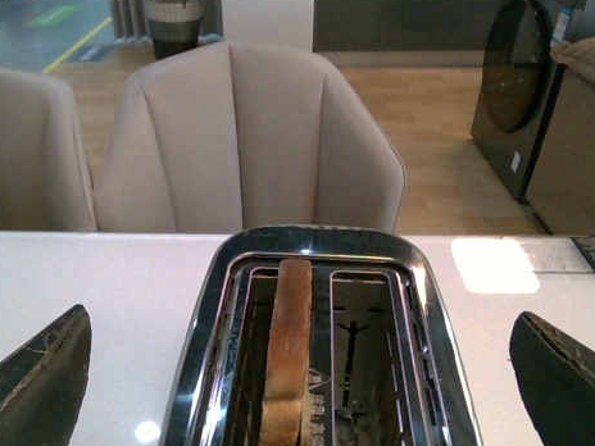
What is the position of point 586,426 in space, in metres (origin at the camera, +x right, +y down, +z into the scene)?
(0.045, 0.032, 0.084)

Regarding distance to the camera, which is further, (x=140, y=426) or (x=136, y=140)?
(x=136, y=140)

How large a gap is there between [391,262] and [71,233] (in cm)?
54.1

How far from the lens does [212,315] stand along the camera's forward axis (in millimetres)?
312

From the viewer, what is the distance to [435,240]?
0.716 meters

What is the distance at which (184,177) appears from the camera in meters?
0.844

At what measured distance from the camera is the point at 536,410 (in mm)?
96

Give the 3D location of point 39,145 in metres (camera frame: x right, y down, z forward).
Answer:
(-0.406, -0.122, 0.769)

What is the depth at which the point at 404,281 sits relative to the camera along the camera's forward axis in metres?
0.342

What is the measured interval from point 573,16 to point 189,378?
1.962 meters

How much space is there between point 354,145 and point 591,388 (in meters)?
0.782

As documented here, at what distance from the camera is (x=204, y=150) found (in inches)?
33.30

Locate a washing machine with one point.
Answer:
(539, 67)

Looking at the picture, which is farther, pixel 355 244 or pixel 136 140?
pixel 136 140

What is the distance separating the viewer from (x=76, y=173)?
736 mm

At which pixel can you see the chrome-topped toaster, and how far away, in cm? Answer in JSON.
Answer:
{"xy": [430, 412], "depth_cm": 26.5}

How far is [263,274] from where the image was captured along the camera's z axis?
349mm

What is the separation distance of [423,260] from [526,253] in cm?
39.7

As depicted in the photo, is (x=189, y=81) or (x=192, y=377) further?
(x=189, y=81)
